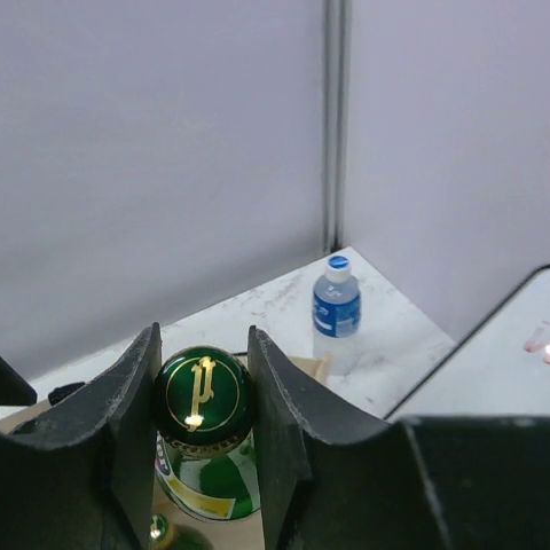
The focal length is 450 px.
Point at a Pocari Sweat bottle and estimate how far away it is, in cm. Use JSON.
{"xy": [337, 300], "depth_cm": 57.0}
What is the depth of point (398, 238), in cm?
72.3
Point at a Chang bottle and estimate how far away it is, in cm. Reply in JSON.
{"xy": [205, 389], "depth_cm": 10.9}
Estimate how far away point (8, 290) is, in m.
0.702
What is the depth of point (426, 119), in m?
0.566
